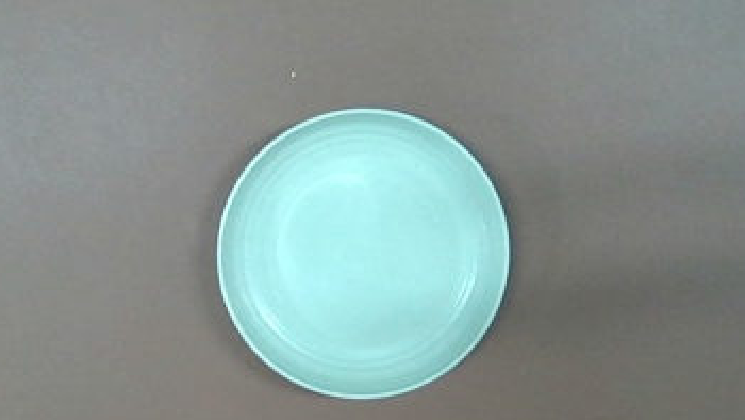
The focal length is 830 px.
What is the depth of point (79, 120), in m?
0.530
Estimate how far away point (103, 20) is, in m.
0.519
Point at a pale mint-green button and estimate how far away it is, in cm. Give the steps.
Position in the image: (365, 231)
Opposite edges: (218, 253), (507, 253)
Span in pixels = 507 - 218 = 289 px
Real span ≈ 18.2 cm
Distance = focal length × real span / span in pixels = 830 × 18.2 / 289 = 52.3 cm
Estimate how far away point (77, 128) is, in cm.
53.1
